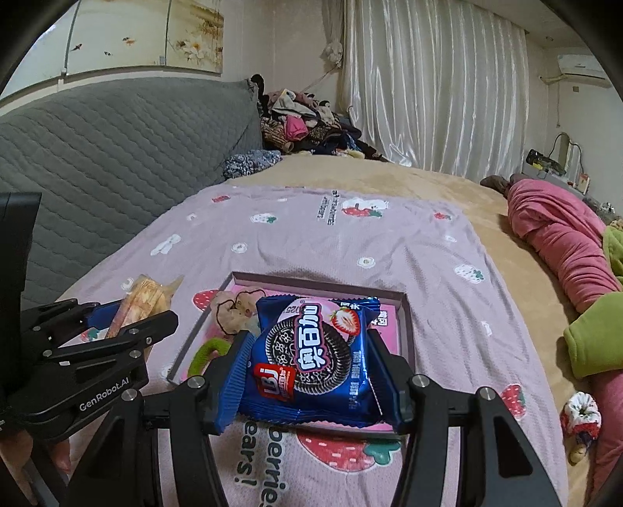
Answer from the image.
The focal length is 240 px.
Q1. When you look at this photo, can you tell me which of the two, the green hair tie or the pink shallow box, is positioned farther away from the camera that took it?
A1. Probably the pink shallow box.

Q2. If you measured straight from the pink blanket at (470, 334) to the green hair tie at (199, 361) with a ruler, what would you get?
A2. They're about 41 centimeters apart.

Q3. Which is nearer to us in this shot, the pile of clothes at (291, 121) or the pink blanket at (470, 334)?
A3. That would be the pink blanket.

